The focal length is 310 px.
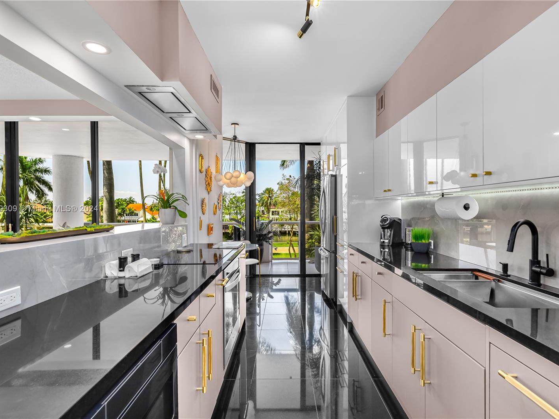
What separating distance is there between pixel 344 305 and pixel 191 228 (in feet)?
6.82

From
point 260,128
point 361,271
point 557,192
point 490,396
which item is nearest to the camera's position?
point 490,396

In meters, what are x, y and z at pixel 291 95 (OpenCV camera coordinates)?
(0.15, -1.35, 3.65)

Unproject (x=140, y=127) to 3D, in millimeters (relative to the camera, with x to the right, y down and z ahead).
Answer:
(-1102, -649, 2473)

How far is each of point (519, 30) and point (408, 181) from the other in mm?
1304

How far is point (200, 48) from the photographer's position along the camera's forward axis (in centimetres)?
246

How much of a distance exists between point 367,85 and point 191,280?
9.22 feet

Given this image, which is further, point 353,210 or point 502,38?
point 353,210

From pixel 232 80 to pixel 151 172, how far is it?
1441 millimetres

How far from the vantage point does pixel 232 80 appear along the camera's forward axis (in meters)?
3.24

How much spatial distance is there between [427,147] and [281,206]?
410 centimetres

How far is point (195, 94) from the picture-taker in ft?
7.44

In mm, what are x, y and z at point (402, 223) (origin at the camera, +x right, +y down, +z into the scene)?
(1373, 154, 3415)

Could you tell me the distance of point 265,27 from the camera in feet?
7.48

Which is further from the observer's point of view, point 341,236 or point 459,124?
point 341,236

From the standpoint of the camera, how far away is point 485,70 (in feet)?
5.22

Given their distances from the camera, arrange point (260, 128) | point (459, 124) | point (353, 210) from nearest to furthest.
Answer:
point (459, 124) < point (353, 210) < point (260, 128)

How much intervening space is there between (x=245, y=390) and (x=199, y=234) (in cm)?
210

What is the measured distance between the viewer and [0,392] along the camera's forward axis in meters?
0.65

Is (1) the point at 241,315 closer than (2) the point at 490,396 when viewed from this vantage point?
No

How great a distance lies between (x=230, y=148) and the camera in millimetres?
6076

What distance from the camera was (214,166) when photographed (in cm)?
492

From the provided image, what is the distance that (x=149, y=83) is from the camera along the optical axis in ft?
6.34
